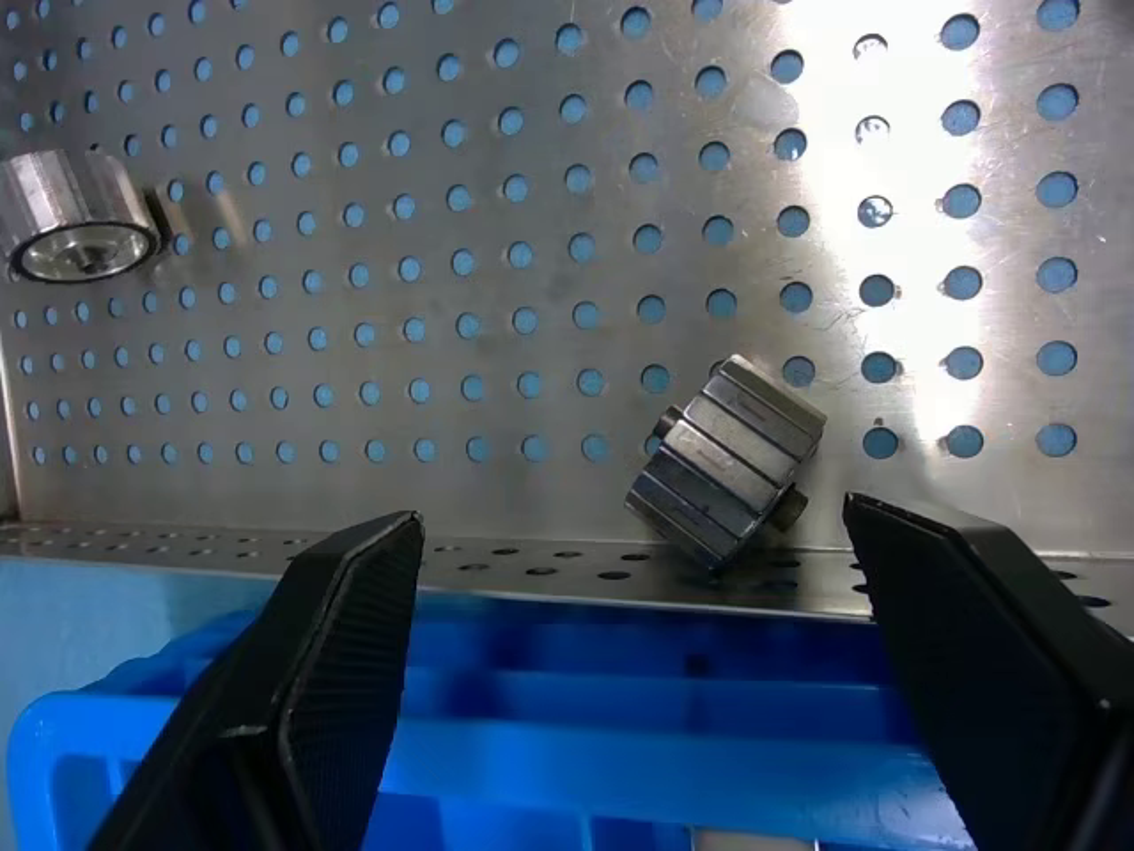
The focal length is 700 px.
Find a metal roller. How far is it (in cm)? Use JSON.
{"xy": [77, 222], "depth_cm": 21.1}
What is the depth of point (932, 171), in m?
0.155
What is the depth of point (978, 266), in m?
0.155
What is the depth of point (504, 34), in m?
0.186
